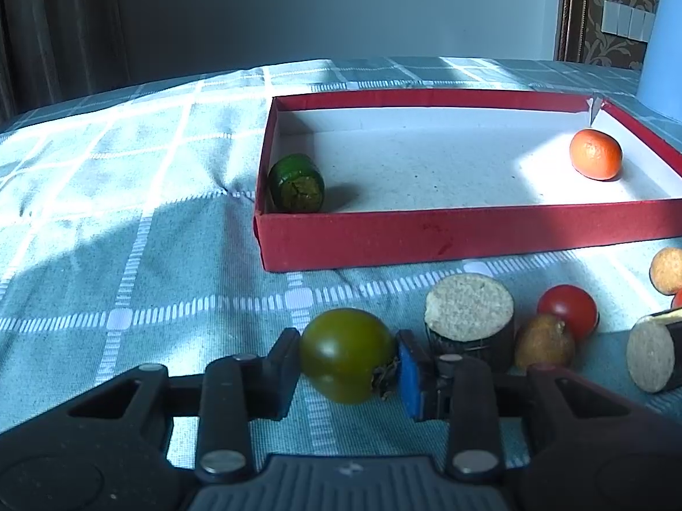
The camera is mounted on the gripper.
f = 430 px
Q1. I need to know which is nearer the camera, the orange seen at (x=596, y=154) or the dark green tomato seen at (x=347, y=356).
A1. The dark green tomato.

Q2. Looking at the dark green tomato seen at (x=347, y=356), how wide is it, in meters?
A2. About 0.027m.

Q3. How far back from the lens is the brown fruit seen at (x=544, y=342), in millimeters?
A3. About 144mm.

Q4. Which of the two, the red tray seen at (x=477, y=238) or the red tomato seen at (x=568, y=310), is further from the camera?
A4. The red tray.

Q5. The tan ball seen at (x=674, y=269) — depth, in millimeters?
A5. About 181mm.

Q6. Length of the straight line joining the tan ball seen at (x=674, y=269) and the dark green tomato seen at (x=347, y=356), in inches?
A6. About 7.1in.

